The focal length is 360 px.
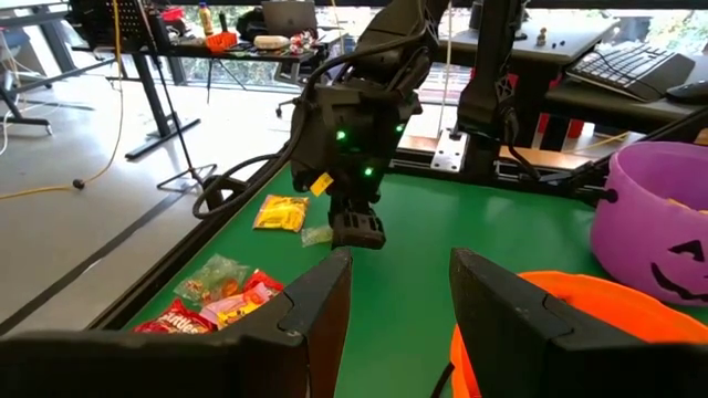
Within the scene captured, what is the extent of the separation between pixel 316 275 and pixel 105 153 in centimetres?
318.7

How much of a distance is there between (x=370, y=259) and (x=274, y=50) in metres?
1.730

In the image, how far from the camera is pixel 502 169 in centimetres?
62.5

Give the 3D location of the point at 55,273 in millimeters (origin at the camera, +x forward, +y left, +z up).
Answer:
(1646, 1401, -332)

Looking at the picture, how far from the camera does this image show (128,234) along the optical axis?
73.91 inches

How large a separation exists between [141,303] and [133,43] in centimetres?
211.6

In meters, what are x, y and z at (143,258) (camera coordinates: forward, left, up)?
(1.730, 1.041, -0.272)

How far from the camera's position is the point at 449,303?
0.410 m

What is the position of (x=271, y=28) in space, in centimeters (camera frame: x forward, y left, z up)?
(203.8, 49.0, 99.7)

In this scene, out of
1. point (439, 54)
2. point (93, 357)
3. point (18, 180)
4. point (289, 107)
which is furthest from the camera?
point (289, 107)

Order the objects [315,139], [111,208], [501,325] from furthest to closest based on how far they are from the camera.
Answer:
1. [111,208]
2. [315,139]
3. [501,325]

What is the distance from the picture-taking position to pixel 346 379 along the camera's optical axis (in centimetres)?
33.8

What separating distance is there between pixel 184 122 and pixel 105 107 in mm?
963

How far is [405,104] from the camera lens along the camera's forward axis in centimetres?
37.4

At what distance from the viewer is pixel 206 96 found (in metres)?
3.600

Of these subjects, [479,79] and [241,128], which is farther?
[241,128]

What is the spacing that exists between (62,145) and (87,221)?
1232 mm

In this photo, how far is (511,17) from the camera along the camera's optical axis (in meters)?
0.457

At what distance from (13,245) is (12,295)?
0.412 metres

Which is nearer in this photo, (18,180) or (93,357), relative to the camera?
(93,357)

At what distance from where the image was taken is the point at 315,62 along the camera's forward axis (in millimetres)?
2119

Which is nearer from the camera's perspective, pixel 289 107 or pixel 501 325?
pixel 501 325

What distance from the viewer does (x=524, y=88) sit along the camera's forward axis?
88.4cm
